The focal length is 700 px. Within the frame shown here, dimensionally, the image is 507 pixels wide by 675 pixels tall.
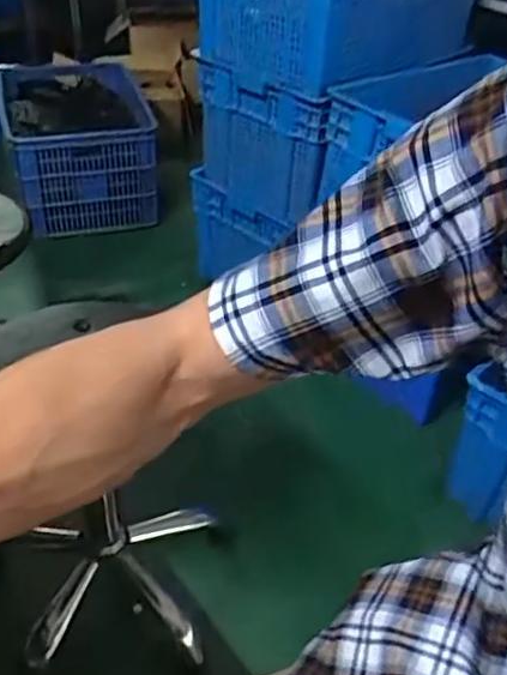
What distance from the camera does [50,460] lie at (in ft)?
1.067

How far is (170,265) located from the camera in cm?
214.1

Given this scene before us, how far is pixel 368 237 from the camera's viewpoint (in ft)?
1.061

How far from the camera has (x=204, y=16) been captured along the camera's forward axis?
1483mm

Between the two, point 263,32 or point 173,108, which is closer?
point 263,32

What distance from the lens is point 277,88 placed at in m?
1.442

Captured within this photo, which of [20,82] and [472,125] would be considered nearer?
[472,125]

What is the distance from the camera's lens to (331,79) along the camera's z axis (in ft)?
4.589

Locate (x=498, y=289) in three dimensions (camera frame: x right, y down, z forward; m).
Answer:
(0.104, -0.020, 0.307)

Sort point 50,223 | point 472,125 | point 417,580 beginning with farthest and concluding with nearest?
point 50,223, point 417,580, point 472,125

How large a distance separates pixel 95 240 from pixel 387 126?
1.086 metres

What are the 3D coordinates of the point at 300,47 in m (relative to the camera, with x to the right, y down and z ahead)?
(0.086, -0.540, 1.337)

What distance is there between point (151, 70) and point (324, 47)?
1540 mm

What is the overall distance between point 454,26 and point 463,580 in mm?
1339

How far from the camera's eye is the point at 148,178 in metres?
2.072

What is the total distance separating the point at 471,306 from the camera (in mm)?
317

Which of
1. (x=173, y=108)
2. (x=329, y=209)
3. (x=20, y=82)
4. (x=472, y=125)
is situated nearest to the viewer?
(x=472, y=125)

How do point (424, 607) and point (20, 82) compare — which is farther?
point (20, 82)

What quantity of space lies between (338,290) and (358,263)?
0.016 meters

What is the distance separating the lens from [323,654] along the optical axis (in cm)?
49.2

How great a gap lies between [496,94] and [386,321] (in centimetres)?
10.8

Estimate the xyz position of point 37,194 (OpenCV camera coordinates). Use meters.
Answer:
(-0.606, -0.400, 1.959)

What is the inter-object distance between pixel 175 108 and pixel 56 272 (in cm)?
96.5
